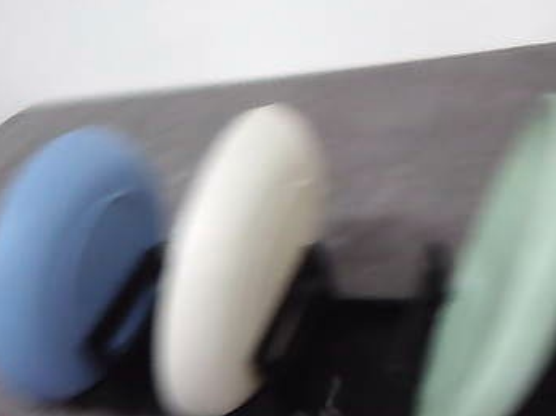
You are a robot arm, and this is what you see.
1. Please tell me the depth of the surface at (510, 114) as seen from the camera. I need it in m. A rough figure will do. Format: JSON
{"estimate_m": 0.64}
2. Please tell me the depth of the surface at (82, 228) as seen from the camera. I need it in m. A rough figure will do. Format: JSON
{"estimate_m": 0.46}
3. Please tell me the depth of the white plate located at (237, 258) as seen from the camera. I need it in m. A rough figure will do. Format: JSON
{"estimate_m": 0.37}
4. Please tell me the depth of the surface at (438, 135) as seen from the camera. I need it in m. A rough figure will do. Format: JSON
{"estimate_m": 0.66}
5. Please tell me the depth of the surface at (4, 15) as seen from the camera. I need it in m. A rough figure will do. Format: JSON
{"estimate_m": 0.99}
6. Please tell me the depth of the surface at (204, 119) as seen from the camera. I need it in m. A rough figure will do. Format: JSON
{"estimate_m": 0.86}
